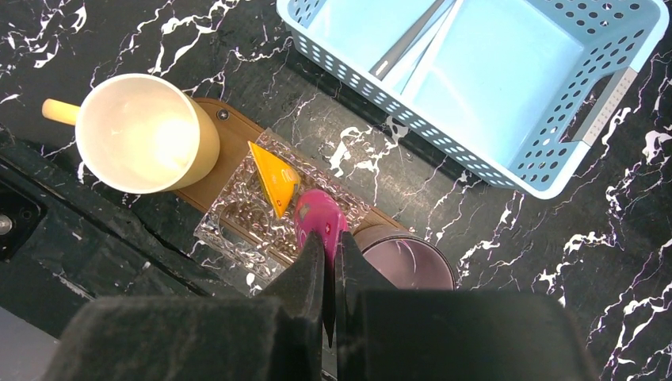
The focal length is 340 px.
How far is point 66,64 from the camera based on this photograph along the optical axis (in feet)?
1.133

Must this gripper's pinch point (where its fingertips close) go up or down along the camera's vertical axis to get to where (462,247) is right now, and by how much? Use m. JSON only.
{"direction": "down", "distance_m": 0.042}

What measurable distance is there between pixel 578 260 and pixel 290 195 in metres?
0.367

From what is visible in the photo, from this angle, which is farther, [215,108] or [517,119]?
[517,119]

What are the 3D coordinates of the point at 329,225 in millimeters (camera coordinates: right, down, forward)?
(-3, 12, 138)

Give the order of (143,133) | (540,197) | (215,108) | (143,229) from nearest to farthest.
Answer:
(143,133) → (540,197) → (215,108) → (143,229)

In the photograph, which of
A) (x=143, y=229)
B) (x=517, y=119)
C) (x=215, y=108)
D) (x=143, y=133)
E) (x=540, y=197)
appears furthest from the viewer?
(x=517, y=119)

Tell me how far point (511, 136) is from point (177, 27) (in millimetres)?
376

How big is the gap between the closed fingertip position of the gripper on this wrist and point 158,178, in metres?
0.152

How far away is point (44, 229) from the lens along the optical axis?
0.352m

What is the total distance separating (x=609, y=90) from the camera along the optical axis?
0.308 metres

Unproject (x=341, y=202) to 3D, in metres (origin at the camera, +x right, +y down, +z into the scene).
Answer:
(0.003, 0.007, 0.263)

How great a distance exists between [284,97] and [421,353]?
359 mm

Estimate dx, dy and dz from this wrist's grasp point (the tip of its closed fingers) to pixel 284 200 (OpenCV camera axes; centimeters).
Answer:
(-2.3, -1.4, 5.5)

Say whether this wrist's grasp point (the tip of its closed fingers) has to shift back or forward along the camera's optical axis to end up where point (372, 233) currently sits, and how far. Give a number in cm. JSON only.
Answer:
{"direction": "forward", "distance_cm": 12.7}

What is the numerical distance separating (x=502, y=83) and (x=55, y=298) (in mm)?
528

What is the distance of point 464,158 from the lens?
13.53 inches

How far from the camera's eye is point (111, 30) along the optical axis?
34.8 centimetres

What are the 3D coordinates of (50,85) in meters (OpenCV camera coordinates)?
(-0.291, -0.110, 0.345)

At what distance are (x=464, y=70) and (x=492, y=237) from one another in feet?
0.619

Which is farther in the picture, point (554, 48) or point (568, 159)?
point (554, 48)

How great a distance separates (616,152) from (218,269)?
0.471 m

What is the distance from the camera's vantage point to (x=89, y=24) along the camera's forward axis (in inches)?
13.61

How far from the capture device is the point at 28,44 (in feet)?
1.123

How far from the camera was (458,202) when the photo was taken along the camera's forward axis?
1.256 feet

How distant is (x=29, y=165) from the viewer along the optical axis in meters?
0.355

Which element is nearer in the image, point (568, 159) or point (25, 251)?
point (568, 159)
